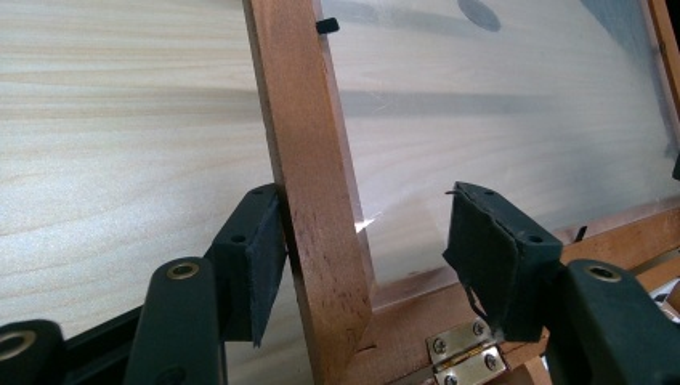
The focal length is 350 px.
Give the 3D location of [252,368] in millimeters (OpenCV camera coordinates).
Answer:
(-31, 62, 122)

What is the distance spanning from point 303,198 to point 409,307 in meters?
0.037

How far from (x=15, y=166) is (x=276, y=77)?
110 millimetres

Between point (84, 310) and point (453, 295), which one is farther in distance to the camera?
point (84, 310)

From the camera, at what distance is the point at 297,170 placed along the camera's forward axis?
3.24 inches

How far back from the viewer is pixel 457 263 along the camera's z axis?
9.8 centimetres

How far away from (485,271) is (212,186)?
0.113 m

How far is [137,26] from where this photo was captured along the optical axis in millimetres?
175

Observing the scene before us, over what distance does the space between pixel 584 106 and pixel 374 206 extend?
0.274 meters

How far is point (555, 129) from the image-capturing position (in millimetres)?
283

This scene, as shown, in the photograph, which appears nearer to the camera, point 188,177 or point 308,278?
point 308,278

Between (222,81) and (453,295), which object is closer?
(453,295)

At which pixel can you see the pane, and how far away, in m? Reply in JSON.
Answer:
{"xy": [496, 103], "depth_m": 0.267}

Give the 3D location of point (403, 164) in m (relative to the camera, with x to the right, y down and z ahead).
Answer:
(0.036, -0.016, 0.198)

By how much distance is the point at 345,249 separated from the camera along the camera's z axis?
8.3cm

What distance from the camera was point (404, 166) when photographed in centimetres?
19.7

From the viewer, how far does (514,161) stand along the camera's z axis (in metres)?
0.240

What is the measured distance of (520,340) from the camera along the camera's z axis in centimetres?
7.7
